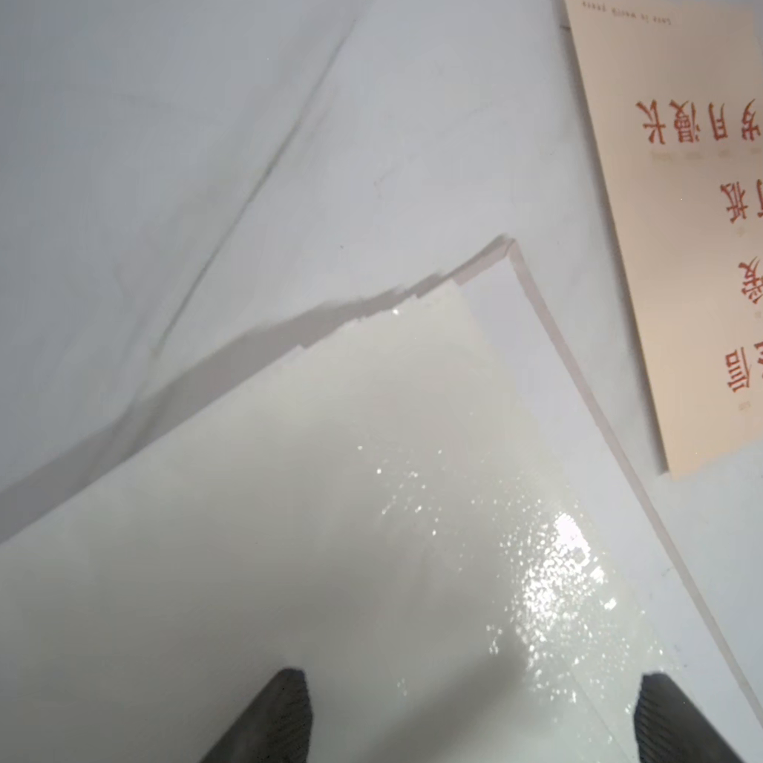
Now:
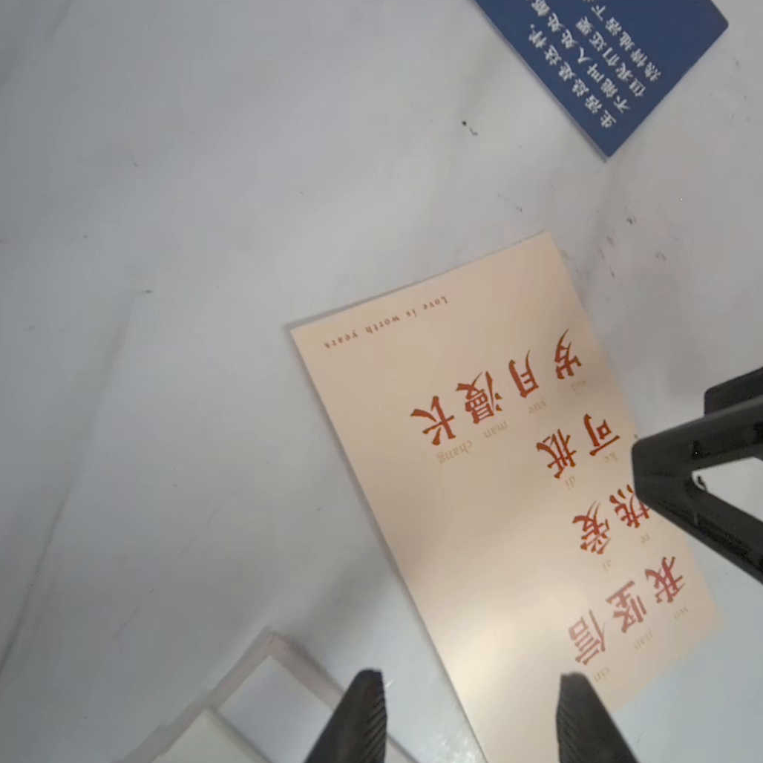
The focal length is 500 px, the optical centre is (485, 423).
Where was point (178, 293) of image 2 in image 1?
out of view
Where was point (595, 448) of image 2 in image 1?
[762, 211]
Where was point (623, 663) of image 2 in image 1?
[759, 405]
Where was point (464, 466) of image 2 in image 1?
[667, 173]
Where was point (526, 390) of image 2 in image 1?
[718, 135]
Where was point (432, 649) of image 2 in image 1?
[624, 322]
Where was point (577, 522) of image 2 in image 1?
[741, 268]
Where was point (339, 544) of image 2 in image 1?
[566, 191]
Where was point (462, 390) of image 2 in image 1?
[673, 107]
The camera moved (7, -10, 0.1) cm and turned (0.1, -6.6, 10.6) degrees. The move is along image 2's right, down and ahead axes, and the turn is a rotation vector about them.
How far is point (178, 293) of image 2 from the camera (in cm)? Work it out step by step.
Same point in image 1: out of view, so can't triangulate
Depth ≈ 13.6 cm
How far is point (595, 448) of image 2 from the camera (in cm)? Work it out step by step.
Same point in image 1: (762, 211)
Lens distortion: small, but non-square pixels can throw off triangulation
Depth ≈ 17.1 cm
